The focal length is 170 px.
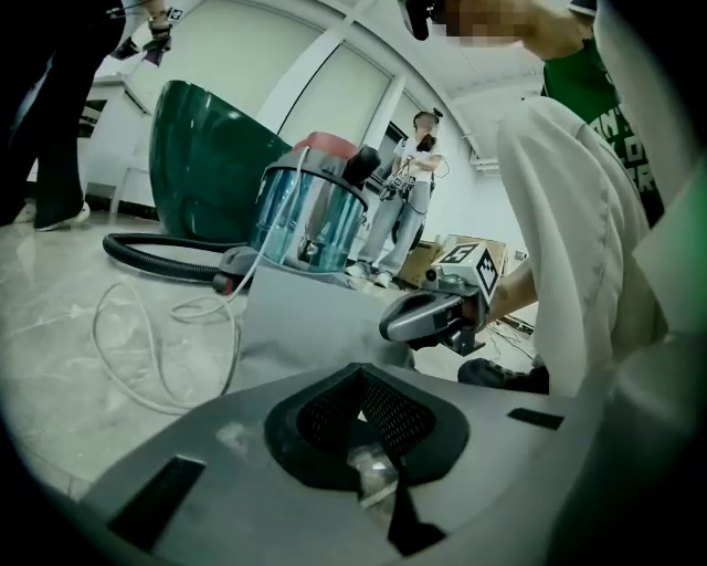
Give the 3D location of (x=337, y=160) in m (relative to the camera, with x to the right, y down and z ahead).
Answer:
(-0.044, -0.277, 0.330)

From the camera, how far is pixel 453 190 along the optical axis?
2.22 m

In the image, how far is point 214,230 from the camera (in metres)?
0.55

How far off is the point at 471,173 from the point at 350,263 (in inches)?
113.32

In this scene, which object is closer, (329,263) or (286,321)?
(286,321)

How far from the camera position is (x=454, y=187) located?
2.22 m

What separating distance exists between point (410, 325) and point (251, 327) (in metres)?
0.19

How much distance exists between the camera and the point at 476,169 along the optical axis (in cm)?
235.2

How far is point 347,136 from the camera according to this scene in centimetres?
138.0

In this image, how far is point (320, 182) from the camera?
0.33m

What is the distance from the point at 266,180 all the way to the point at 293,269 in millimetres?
248

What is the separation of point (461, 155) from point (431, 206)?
1267 millimetres

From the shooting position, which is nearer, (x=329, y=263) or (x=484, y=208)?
(x=329, y=263)

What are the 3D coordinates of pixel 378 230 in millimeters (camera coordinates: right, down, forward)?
(173, -421, 1307)

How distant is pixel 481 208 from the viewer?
2.44 metres

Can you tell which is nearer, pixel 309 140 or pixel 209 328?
pixel 209 328

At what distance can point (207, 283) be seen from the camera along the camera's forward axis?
1.019 ft

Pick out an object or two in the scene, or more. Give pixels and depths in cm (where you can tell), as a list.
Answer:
- bag (309, 326): 22.3 cm
- green bin (210, 166)
- black hose (166, 260)
